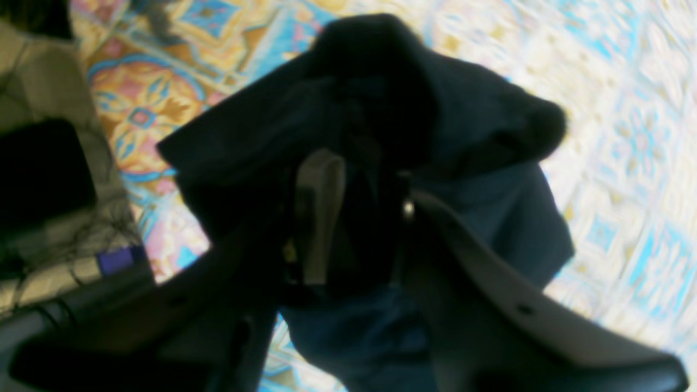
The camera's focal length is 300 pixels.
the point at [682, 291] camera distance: 26.9cm.
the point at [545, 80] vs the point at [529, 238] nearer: The point at [529, 238].
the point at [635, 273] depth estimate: 26.1cm.
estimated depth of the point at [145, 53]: 19.6cm.
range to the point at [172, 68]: 19.9cm.
